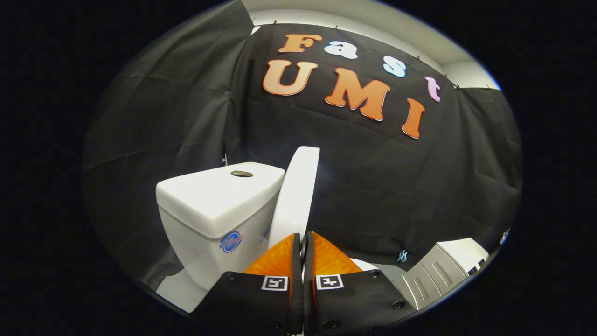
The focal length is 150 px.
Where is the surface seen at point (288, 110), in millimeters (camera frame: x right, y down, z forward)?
(-102, -475, 961)

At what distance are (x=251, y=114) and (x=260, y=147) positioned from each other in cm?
30.8

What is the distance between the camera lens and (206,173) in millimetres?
267

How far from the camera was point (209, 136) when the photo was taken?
866 mm

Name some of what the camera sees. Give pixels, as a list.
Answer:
- flush button (241, 174)

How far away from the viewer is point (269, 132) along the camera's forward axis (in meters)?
1.031

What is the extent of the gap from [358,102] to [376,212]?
0.941 meters

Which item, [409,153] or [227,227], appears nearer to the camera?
[227,227]

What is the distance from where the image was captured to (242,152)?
3.683ft

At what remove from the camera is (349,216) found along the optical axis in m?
1.082

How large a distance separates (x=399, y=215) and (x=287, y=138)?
3.779ft

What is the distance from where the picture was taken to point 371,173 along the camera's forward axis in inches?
38.47

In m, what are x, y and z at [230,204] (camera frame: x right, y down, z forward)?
(-0.096, 0.051, 0.178)

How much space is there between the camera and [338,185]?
1040mm

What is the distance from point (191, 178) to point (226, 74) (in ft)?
3.604

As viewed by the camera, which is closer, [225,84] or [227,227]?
[227,227]

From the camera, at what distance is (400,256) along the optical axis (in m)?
1.141

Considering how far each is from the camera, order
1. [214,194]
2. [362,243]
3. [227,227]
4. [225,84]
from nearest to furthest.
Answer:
[227,227] → [214,194] → [225,84] → [362,243]
